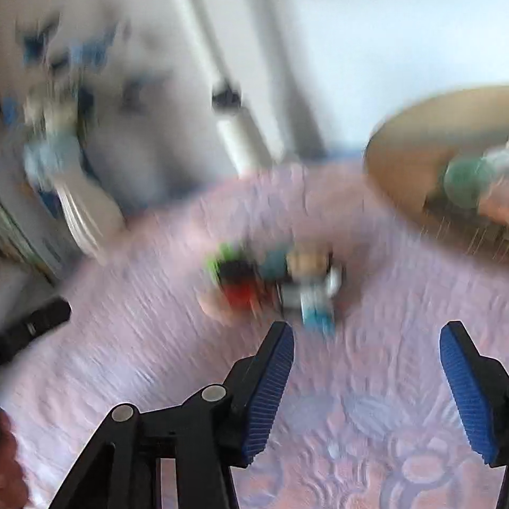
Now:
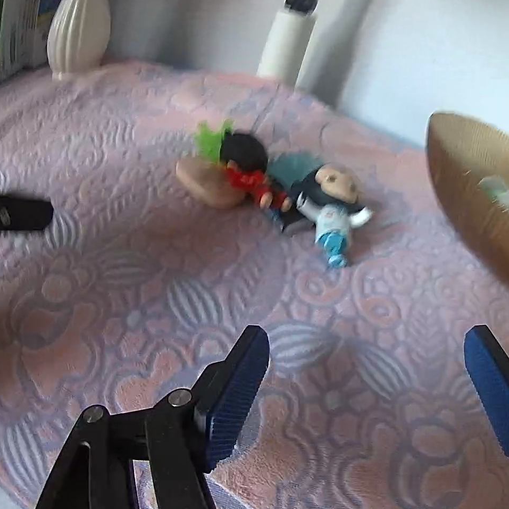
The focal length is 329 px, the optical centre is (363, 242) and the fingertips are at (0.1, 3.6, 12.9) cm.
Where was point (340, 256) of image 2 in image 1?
[329, 324]
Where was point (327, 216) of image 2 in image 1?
[305, 296]
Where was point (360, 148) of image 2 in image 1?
[345, 191]
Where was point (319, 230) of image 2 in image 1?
[303, 311]
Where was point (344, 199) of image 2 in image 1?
[314, 271]
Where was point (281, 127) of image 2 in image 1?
[268, 217]
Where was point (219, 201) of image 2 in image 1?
[237, 319]
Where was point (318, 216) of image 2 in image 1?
[300, 299]
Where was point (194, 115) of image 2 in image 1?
[204, 244]
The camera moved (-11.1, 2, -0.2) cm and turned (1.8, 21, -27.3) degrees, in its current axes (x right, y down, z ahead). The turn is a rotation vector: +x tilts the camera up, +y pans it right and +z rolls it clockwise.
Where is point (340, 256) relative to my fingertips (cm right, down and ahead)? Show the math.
Same point in image 1: (329, 324)
Lens distortion: small
Corrected for the turn = (329, 324) rotated by (-1.8, -21, 27.3) degrees = (156, 287)
Parallax in x = 156 - 340 = -184 px
Pixels from centre = 156 - 363 = -207 px
Depth = (focal length * move right - pixels from centre * move ahead) / parallax = (329 * (-11.1) - (-207) * (-0.2)) / (-184) = (-3651.9 - 41.4) / (-184) = -3693.3 / (-184) = 20.1 cm
Right of the camera = (x - centre x) * depth / focal length = (340 - 363) * 20.1 / 329 = -1.4 cm
Down from the camera = (y - centre y) * depth / focal length = (256 - 242) * 20.1 / 329 = 0.9 cm
From the fingertips = (right, down, depth) - fingertips = (-1.4, 0.9, 20.1) - (0.1, 3.6, 12.9) = (-1.5, -2.7, 7.2) cm
Between the fingers? no
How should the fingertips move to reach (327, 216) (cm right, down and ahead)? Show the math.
Same point in image 1: (305, 296)
Lens distortion: small
Corrected for the turn = (305, 296) rotated by (-1.8, -21, 27.3) degrees = (144, 246)
Parallax in x = 144 - 327 = -183 px
Pixels from centre = 144 - 363 = -219 px
Depth = (focal length * move right - pixels from centre * move ahead) / parallax = (329 * (-11.1) - (-219) * (-0.2)) / (-183) = (-3651.9 - 43.8) / (-183) = -3695.7 / (-183) = 20.2 cm
Right of the camera = (x - centre x) * depth / focal length = (327 - 363) * 20.2 / 329 = -2.2 cm
Down from the camera = (y - centre y) * depth / focal length = (216 - 242) * 20.2 / 329 = -1.6 cm
From the fingertips = (right, down, depth) - fingertips = (-2.2, -1.6, 20.2) - (0.1, 3.6, 12.9) = (-2.3, -5.2, 7.3) cm
Between the fingers? no
